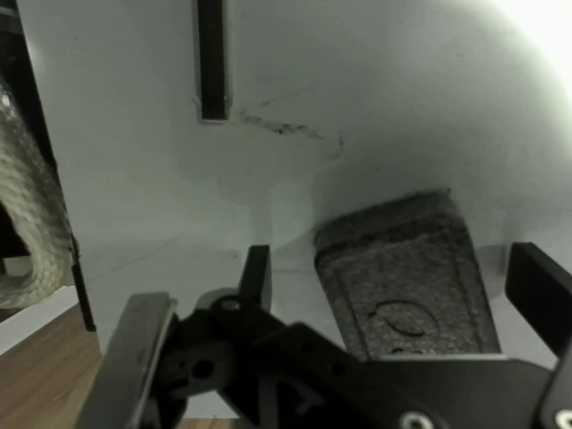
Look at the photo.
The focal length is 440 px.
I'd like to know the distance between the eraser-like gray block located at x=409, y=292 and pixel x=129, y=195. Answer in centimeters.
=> 11.6
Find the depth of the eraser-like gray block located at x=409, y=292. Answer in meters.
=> 0.147
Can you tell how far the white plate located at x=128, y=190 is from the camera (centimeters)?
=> 18.1
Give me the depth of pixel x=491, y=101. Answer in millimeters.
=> 145
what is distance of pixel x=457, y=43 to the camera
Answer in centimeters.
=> 14.3
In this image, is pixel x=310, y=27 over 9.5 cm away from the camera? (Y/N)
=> Y
